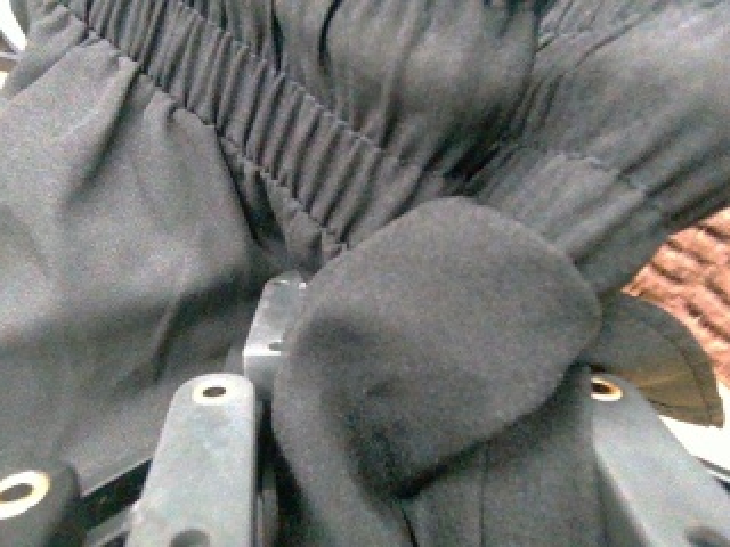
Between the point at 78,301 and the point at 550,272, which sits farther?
the point at 78,301

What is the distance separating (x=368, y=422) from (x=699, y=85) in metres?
0.066

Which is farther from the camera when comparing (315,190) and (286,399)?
(315,190)

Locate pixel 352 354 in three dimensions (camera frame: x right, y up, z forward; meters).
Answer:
(-0.002, -0.012, 0.072)

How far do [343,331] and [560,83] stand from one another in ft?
0.173

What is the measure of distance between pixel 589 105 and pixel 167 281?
0.096 m

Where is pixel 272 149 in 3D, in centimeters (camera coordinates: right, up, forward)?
(-2.2, 3.0, 11.7)

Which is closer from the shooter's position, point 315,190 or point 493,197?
point 493,197

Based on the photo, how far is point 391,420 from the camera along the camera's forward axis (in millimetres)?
72

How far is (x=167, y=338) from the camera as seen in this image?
0.121 metres

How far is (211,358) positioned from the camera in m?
0.127

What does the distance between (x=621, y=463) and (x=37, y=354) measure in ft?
0.413

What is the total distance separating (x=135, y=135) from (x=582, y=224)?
4.38 inches

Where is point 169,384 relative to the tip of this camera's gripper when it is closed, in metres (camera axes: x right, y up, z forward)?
(-0.052, -0.020, 0.010)

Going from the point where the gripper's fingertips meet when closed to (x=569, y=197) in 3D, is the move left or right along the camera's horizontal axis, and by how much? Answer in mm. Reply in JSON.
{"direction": "right", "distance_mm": 29}

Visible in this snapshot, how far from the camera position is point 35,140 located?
129 mm

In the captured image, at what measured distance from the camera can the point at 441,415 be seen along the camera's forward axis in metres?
0.070

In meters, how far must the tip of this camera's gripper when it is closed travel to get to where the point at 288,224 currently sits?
0.030

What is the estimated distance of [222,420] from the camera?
2.73 inches

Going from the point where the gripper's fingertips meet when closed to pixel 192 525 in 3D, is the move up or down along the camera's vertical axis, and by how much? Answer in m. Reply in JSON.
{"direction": "down", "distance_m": 0.018}

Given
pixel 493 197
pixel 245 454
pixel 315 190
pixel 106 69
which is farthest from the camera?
pixel 106 69

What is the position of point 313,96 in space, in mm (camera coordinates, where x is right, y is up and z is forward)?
(-11, 39, 109)

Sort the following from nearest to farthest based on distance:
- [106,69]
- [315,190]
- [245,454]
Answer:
[245,454]
[315,190]
[106,69]

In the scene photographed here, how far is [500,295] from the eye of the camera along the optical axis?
0.229ft

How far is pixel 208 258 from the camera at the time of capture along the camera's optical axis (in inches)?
4.79

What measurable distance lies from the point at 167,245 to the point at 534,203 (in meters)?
0.086

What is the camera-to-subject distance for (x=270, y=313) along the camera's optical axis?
3.83 inches
